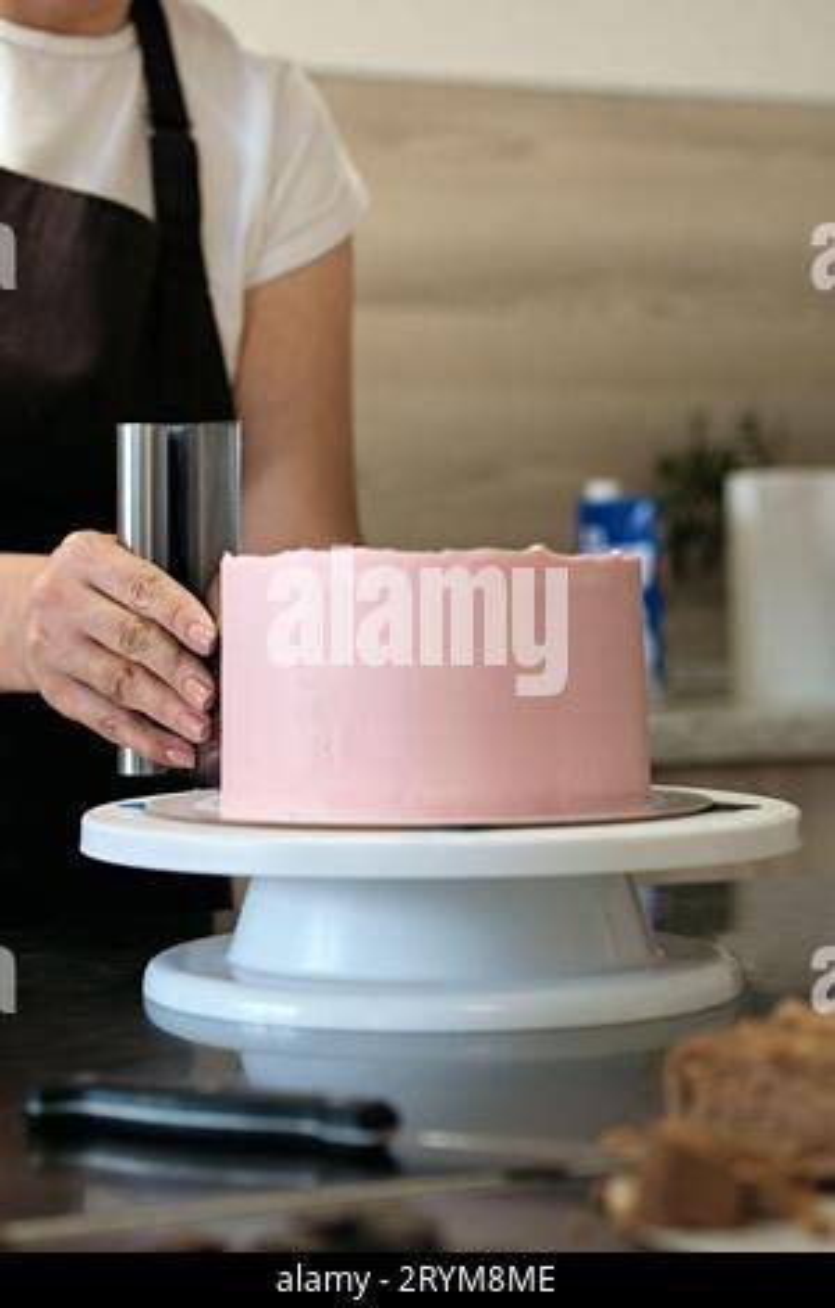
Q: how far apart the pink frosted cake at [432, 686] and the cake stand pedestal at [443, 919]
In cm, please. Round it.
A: roughly 9 centimeters
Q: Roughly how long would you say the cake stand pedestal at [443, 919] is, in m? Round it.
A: roughly 0.28 meters
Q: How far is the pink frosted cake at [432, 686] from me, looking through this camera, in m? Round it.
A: roughly 1.46 meters
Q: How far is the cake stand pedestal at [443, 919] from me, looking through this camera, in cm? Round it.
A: roughly 146 centimeters
